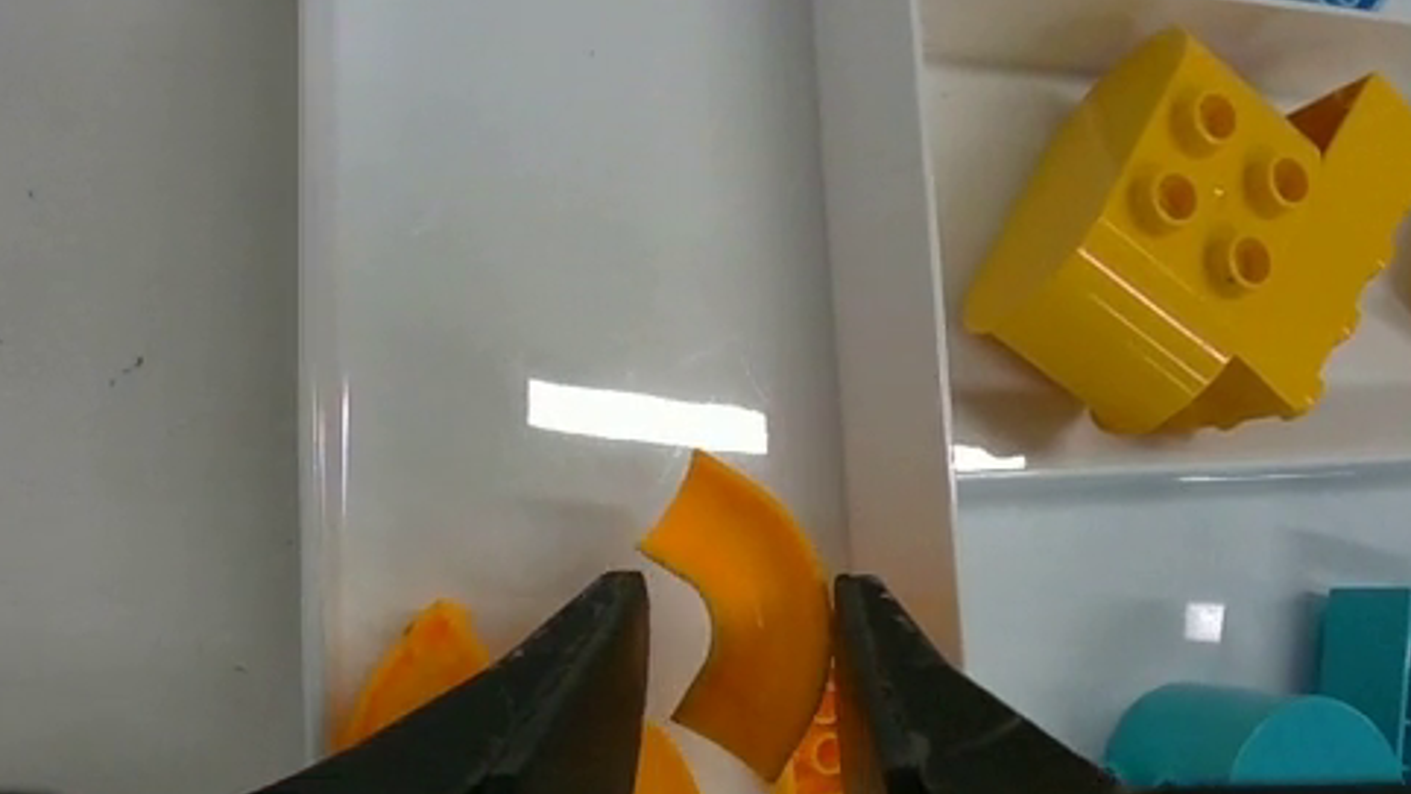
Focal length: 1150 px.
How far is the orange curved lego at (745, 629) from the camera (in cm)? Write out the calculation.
Real size: about 4.3 cm
Edges: (711, 458), (775, 774)
Size in pixels = sqrt((775 - 711)^2 + (774 - 458)^2) = 322 px
Depth = focal length * real size / size in pixels = 1150 * 4.3 / 322 = 15.4 cm
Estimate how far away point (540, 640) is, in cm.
11.8
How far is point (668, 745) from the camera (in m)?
0.175
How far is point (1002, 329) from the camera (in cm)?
18.4
